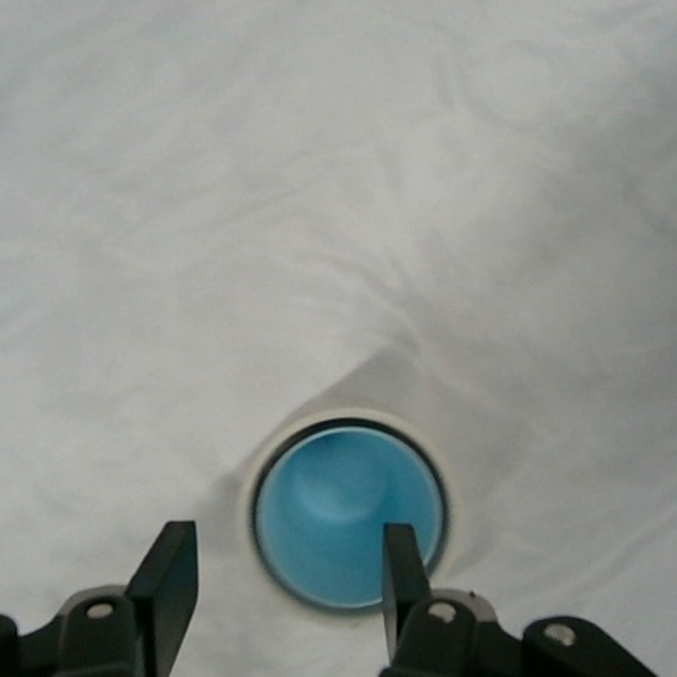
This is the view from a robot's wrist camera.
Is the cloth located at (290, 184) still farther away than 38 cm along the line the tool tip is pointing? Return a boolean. false
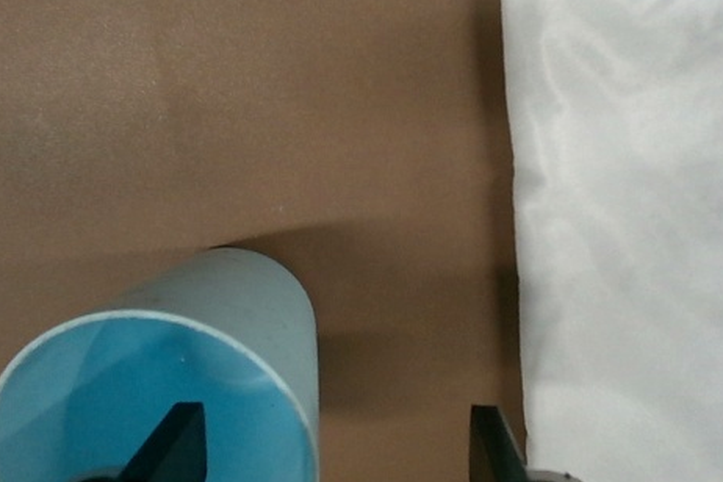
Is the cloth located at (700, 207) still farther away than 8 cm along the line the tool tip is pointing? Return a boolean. false
